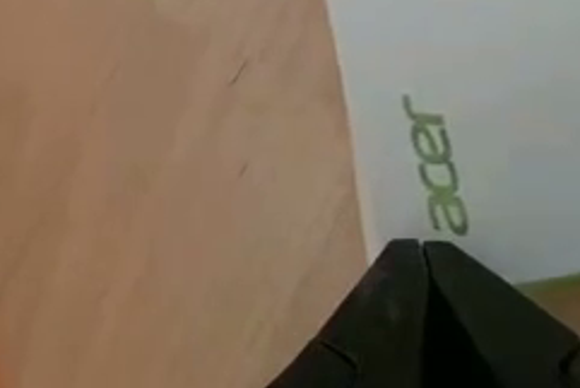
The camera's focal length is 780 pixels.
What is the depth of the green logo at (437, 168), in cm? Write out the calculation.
Actual size ≈ 1.6 cm
Edges: (424, 114), (453, 231)
Apparent size = sqrt((453 - 424)^2 + (231 - 114)^2) = 121 px
Distance from the camera = focal length * actual size / apparent size = 780 * 1.6 / 121 = 10.3 cm
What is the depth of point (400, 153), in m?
0.11
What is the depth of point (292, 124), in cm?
12.4
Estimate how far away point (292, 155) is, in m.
0.12
